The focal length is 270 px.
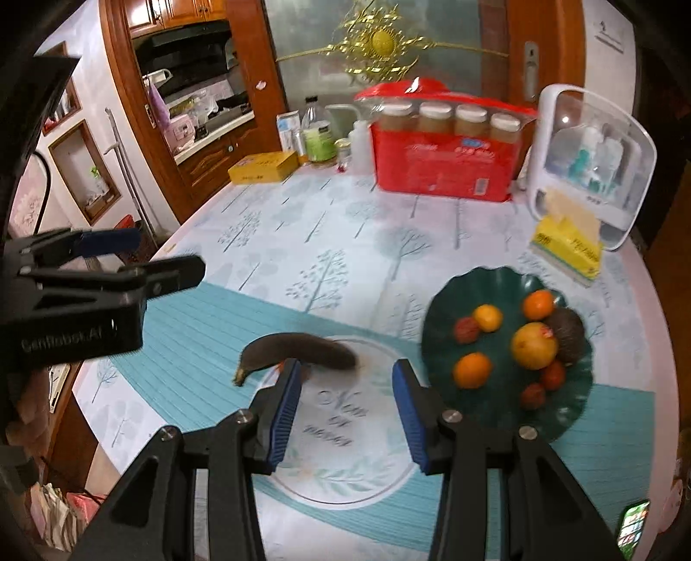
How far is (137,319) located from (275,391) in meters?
0.058

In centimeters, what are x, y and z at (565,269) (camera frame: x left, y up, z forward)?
(-36.4, 4.6, 32.7)

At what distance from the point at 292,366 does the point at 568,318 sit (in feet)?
0.997

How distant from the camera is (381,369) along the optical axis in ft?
0.951

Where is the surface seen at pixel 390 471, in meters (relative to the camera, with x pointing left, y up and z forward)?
(-0.044, -0.173, 0.219)

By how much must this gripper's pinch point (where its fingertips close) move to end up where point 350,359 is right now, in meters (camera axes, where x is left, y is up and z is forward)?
(-0.003, -0.032, 0.153)

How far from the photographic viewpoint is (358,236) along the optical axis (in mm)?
434

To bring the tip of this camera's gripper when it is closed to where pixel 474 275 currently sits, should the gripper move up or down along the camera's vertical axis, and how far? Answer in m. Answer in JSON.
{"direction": "up", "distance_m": 0.066}

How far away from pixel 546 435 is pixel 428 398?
0.752 feet

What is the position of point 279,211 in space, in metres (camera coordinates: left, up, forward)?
(0.141, 0.180, 0.521)

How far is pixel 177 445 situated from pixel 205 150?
1.651 m

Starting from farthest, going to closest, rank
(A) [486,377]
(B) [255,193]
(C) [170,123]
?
1. (C) [170,123]
2. (B) [255,193]
3. (A) [486,377]

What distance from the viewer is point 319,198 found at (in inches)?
20.84

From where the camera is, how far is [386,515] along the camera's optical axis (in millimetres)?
189

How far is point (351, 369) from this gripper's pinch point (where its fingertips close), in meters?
0.172

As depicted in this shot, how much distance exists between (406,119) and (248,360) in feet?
1.461

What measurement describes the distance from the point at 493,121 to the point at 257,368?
1.765 feet

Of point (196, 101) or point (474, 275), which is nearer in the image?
point (474, 275)

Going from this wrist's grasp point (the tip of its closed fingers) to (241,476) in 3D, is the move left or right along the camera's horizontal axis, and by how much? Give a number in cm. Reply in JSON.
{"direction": "left", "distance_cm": 2.8}

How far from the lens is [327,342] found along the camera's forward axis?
0.289 metres

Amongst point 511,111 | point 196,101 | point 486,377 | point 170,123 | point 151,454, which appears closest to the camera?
point 151,454

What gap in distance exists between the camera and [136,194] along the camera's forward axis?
3.487ft

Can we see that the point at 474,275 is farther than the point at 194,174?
No

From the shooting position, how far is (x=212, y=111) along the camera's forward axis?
1.237 metres

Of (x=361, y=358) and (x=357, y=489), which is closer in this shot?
(x=357, y=489)

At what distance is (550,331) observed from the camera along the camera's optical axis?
221 mm

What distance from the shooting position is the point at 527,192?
0.437m
